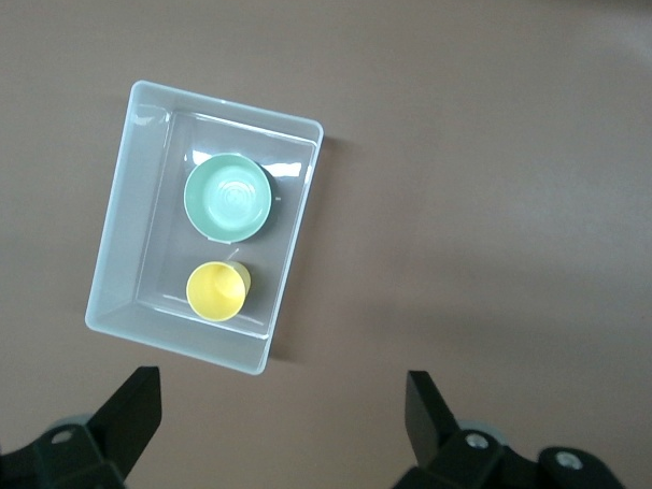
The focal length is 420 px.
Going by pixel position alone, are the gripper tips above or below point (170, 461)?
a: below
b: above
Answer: b
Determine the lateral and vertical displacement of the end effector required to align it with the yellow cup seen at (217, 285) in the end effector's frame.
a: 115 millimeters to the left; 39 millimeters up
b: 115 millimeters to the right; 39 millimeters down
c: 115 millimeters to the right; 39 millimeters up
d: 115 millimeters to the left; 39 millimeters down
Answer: d
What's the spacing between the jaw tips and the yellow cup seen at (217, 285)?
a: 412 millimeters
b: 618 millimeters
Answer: a
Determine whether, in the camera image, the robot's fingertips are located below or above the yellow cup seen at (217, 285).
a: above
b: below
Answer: b
